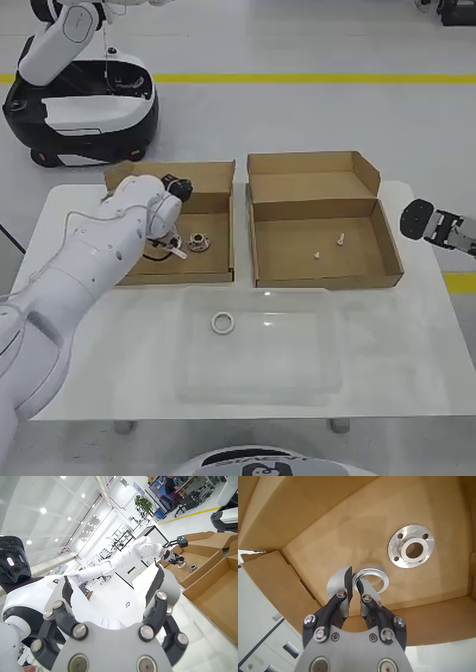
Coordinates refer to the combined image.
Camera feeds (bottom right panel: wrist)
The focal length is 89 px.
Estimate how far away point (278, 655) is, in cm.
40.6
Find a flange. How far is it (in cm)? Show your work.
Pixel: (396, 546)
Endpoints: (402, 527), (419, 565)
Size in the image = √((419 − 402)² + (565 − 527)²) = 42 px
True size ≈ 5.6 cm
Distance from the camera = focal length × true size / size in the image = 89 × 5.6 / 42 = 11.9 cm
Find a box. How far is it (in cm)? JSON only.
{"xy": [342, 528], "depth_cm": 13.1}
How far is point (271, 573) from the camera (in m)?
0.16
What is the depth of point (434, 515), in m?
0.10
